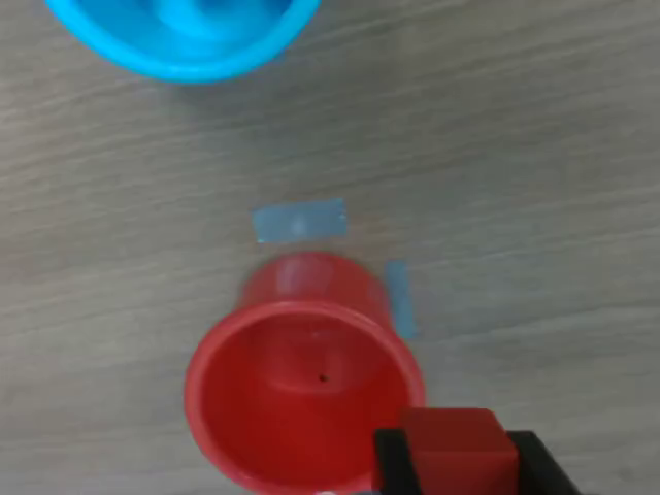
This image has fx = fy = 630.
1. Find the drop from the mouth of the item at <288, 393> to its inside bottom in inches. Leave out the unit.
2.7
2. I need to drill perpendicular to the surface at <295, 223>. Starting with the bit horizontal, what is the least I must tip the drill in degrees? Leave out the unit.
90
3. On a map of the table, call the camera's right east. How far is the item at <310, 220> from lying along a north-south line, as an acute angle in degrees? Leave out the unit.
79
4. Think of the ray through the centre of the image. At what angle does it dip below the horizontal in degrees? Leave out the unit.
69
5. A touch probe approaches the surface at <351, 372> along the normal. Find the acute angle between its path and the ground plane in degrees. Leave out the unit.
76
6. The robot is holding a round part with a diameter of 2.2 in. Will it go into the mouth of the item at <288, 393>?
yes
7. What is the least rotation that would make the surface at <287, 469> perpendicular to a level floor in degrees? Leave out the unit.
5
